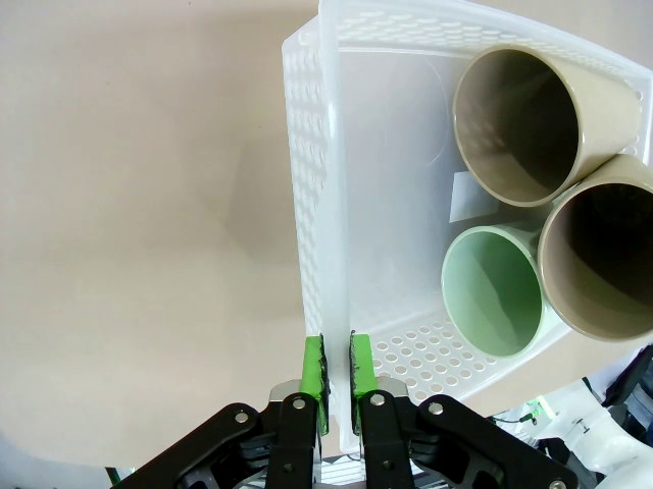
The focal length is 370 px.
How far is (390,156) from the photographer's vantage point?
8.52 inches

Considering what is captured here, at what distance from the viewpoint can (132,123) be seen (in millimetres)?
195

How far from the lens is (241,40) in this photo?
7.39 inches

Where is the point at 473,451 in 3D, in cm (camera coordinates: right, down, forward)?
(3.8, 5.2, 7.9)

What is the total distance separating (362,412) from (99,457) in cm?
40.8

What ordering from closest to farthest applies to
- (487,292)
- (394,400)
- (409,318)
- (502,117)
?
(394,400), (502,117), (487,292), (409,318)

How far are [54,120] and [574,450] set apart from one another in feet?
3.06

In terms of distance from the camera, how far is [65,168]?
195 mm

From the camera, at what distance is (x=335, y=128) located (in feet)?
0.35

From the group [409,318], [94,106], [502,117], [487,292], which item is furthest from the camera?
[409,318]

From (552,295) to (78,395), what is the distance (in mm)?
390

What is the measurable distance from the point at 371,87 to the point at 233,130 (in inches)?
3.41

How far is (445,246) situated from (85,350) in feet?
1.01

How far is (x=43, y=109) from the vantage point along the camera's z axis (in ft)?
0.57

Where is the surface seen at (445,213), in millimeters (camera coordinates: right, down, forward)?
(83, -25, 250)

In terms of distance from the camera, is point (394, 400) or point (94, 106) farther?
point (94, 106)

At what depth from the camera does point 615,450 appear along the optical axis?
501 millimetres

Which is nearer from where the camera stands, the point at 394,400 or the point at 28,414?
the point at 394,400

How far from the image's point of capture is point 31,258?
21.4 cm

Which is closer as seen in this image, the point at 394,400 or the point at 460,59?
the point at 394,400

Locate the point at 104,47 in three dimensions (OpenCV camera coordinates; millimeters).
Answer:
(-133, -121, 169)

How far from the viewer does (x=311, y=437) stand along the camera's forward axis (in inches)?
3.30

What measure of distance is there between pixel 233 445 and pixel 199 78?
0.632 ft
